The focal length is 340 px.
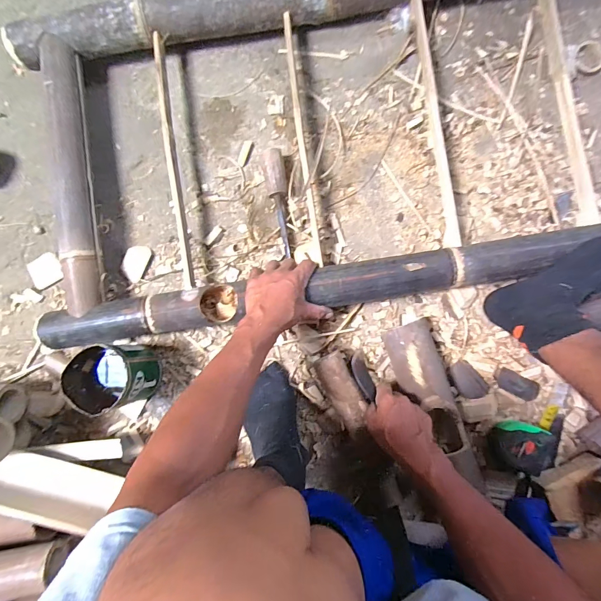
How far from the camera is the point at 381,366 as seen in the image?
0.605 meters

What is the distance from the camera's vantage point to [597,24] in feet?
2.033

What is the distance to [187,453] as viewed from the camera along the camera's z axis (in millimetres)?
311

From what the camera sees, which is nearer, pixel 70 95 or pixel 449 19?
pixel 70 95

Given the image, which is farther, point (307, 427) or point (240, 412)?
point (307, 427)

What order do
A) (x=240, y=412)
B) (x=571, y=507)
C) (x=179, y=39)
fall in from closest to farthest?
(x=240, y=412) → (x=571, y=507) → (x=179, y=39)

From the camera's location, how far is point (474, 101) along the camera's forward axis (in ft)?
2.038

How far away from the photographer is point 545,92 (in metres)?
0.618

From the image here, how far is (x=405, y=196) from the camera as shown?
61.7cm

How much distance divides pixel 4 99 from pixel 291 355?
2.393ft

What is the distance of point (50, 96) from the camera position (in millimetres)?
552

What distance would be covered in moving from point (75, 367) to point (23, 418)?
191 mm

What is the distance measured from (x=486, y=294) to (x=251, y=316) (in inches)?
16.52

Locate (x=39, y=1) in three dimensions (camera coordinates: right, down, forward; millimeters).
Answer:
(-500, -573, 649)

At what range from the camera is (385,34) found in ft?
2.046

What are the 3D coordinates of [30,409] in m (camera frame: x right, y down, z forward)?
(-0.481, 0.195, 0.604)

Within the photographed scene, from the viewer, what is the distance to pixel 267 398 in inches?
22.39

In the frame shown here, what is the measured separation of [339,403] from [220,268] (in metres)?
0.315

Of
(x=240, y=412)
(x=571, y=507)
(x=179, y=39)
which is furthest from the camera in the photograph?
(x=179, y=39)

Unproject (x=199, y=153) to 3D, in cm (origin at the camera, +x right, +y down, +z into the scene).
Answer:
(-18.9, -27.5, 63.3)

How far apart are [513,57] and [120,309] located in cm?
82.9

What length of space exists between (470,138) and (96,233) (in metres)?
0.688
